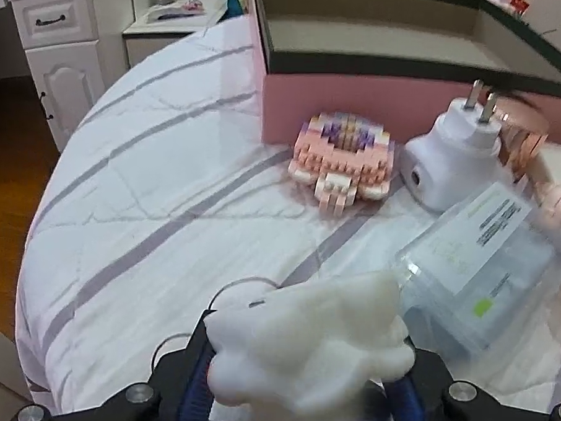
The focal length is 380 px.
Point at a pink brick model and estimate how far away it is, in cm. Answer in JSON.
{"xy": [344, 155], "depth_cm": 18.8}
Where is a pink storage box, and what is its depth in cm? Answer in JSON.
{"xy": [420, 66], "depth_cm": 19.8}
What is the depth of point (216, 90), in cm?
25.9
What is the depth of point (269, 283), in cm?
15.7
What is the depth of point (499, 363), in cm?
13.9
